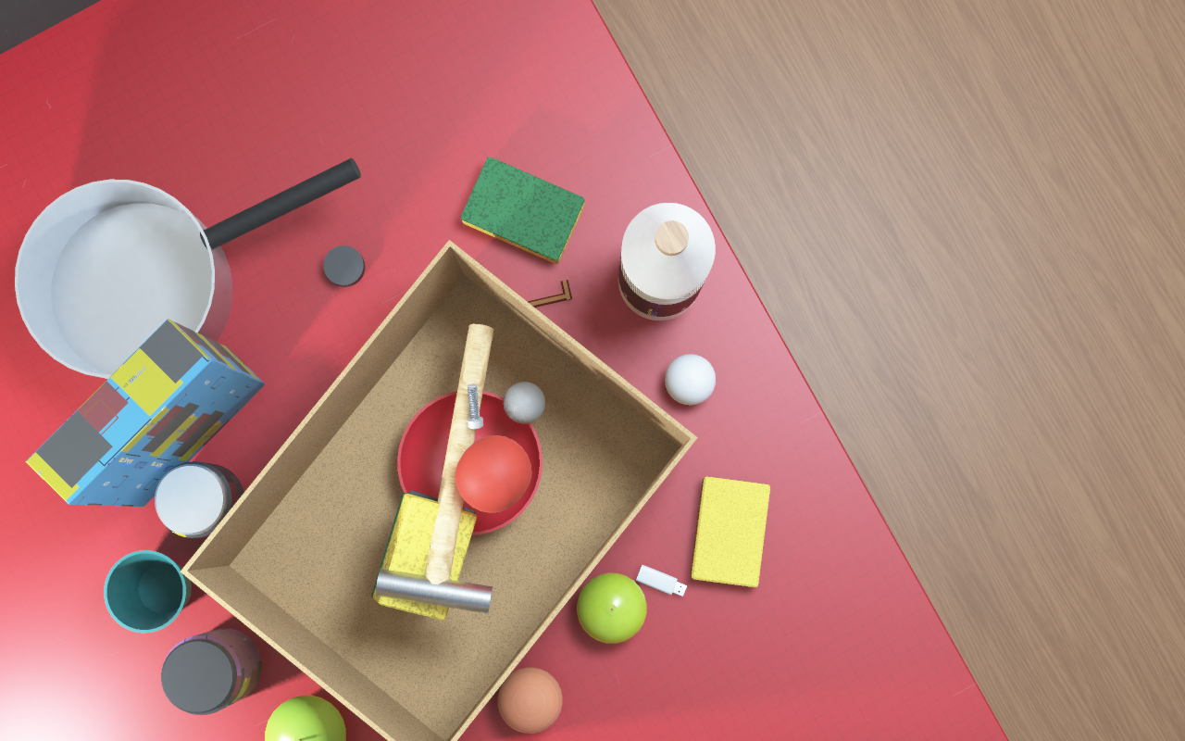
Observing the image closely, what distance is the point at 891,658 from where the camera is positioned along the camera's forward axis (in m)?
2.05

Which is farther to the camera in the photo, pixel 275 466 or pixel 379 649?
pixel 379 649

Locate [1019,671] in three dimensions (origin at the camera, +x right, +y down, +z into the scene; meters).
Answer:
(0.607, 0.428, 2.791)

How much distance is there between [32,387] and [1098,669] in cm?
154.8

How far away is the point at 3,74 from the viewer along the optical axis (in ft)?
6.87

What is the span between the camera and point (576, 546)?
2.06 m

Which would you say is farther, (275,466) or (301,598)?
(301,598)

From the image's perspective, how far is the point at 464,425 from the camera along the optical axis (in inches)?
75.78

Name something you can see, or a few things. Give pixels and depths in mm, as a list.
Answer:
- cap (343, 266): 2063 mm
- plug (660, 581): 2046 mm

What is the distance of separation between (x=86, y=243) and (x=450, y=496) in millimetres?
502

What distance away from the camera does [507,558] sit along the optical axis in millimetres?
2054

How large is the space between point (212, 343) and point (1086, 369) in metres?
1.40

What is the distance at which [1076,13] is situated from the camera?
2.86m

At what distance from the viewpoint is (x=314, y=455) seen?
203.5cm

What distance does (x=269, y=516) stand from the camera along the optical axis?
6.748 ft

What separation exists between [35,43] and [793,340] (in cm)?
118.6

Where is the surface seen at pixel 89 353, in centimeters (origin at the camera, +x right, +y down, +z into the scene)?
(-52.9, -1.8, 206.8)
